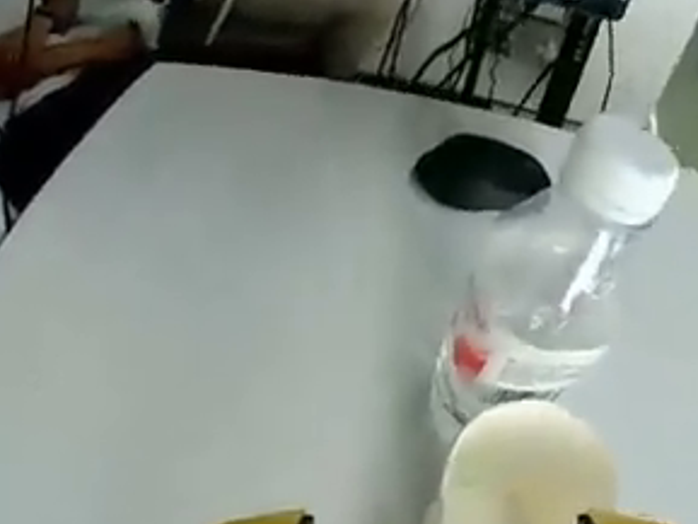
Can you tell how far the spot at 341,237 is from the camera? About 0.331 meters.
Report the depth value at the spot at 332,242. About 0.328 meters.
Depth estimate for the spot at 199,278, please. About 0.303 meters.
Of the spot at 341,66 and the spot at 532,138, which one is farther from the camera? The spot at 341,66.
